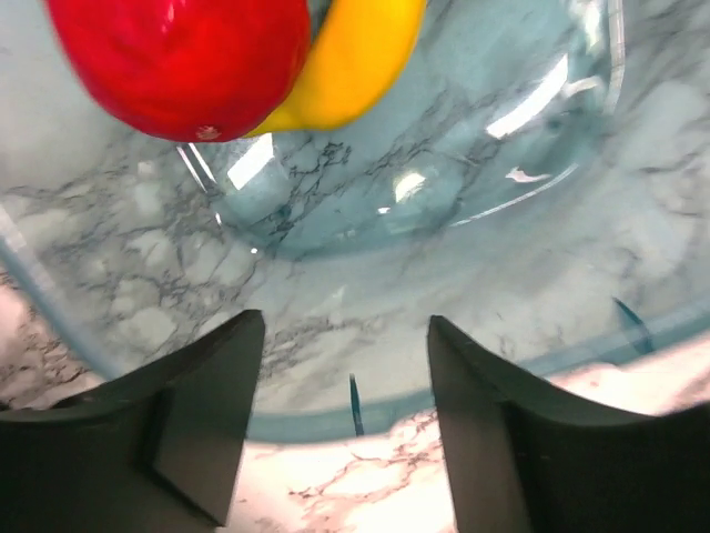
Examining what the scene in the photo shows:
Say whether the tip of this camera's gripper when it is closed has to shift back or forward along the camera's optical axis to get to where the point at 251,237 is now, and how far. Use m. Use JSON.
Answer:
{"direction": "forward", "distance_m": 0.058}

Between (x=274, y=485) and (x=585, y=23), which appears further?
(x=274, y=485)

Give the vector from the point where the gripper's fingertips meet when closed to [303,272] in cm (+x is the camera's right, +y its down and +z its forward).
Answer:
(-2.1, -1.8, 6.7)

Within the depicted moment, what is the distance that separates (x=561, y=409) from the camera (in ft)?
0.228

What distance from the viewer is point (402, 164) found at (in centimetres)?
19.6

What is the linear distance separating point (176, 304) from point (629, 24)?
240mm

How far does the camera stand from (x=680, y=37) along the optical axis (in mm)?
180

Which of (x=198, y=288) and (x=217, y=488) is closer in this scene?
(x=217, y=488)

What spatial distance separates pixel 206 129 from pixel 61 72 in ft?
0.310

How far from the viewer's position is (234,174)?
0.637 ft

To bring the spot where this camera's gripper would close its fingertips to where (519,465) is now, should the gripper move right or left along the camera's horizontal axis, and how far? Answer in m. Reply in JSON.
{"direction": "right", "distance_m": 0.029}

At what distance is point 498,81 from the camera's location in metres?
0.183

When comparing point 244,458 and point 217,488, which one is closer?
point 217,488

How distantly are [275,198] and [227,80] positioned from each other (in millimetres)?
86

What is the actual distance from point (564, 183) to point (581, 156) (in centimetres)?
1.4

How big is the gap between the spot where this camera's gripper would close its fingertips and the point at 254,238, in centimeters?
8.0

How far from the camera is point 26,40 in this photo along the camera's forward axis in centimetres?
16.8

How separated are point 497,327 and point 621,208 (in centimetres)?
8.5

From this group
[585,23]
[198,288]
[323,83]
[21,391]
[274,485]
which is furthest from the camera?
[274,485]

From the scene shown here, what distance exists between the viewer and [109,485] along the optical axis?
62 millimetres

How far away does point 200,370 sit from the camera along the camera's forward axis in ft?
0.310

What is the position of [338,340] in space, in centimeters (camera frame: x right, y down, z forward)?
(-1.0, 3.7, 23.5)

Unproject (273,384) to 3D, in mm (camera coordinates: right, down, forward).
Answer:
(-48, 64, 245)

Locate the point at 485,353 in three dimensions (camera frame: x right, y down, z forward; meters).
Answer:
(0.030, 0.020, 0.104)

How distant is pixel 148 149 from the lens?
18.7 centimetres

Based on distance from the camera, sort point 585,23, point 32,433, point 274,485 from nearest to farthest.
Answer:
1. point 32,433
2. point 585,23
3. point 274,485

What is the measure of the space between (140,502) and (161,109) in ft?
0.319
